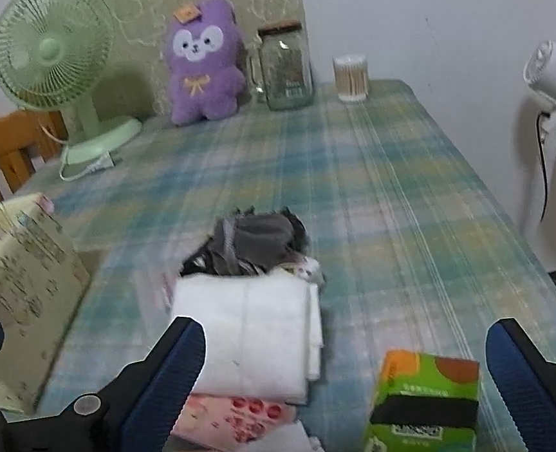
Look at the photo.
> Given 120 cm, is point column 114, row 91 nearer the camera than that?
yep
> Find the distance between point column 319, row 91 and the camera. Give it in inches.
approx. 27.4 in
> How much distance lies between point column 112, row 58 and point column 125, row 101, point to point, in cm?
approx. 9.5 cm
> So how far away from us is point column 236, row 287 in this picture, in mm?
approx. 225 mm
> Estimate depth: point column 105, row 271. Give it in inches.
approx. 14.2 in
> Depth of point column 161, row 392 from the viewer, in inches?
approx. 3.4 in
